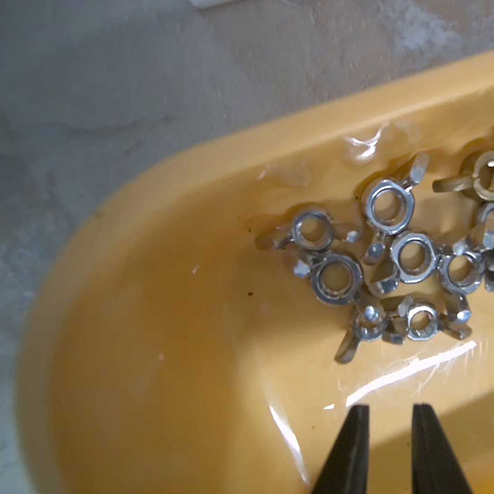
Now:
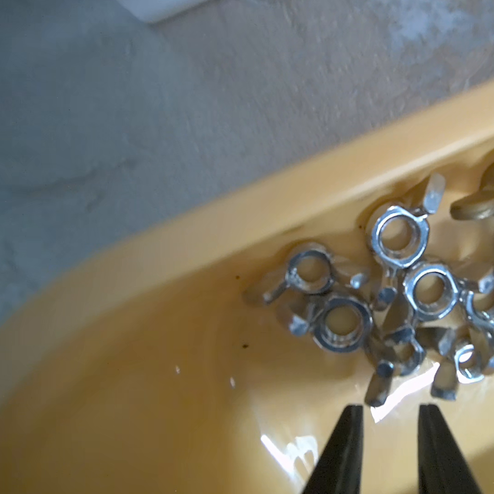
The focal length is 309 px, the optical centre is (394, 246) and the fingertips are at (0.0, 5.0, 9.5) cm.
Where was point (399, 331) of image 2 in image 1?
[385, 281]
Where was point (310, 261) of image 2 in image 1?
[313, 223]
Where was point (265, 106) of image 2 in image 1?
[286, 87]
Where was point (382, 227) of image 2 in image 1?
[375, 196]
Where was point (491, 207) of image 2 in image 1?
[464, 182]
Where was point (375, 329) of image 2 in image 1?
[364, 285]
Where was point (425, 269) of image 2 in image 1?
[410, 237]
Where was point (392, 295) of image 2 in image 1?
[381, 251]
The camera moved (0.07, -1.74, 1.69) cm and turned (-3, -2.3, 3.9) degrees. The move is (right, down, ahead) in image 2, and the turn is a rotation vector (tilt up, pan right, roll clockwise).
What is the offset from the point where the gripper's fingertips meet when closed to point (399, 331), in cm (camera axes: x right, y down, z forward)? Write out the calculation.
Same point in image 1: (385, 281)
Lens distortion: small
Corrected for the turn = (385, 281) rotated by (3, 2.3, -3.9) degrees = (399, 265)
Parallax in y = 265 - 331 = -66 px
Pixels from centre = 265 - 246 = 19 px
Depth = (focal length * move down - pixels from centre * move ahead) / parallax = (309 * (-1.74) - 19 * 1.69) / (-66) = (-537.66 - 32.11) / (-66) = -569.77 / (-66) = 8.6 cm
Right of the camera ≈ 0.2 cm
Down from the camera ≈ 2.2 cm
Offset = (right, down, depth) - fingertips = (0.2, 2.2, 8.6) - (0.0, 5.0, 9.5) = (0.2, -2.8, -0.9) cm
Would closing now pinch that exact spot? no
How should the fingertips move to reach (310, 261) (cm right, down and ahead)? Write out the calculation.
Same point in image 1: (313, 223)
Lens distortion: small
Corrected for the turn = (313, 223) rotated by (3, 2.3, -3.9) degrees = (324, 212)
Parallax in y = 212 - 261 = -49 px
Pixels from centre = 212 - 246 = -34 px
Depth = (focal length * move down - pixels from centre * move ahead) / parallax = (309 * (-1.74) - (-34) * 1.69) / (-49) = (-537.66 - (-57.46)) / (-49) = -480.2 / (-49) = 9.8 cm
Right of the camera = (x - centre x) * depth / focal length = (310 - 394) * 9.8 / 309 = -2.7 cm
Down from the camera = (y - centre y) * depth / focal length = (261 - 246) * 9.8 / 309 = 0.5 cm
Offset = (right, down, depth) - fingertips = (-2.7, 0.5, 9.8) - (0.0, 5.0, 9.5) = (-2.7, -4.5, 0.3) cm
Would closing now pinch that exact spot? no
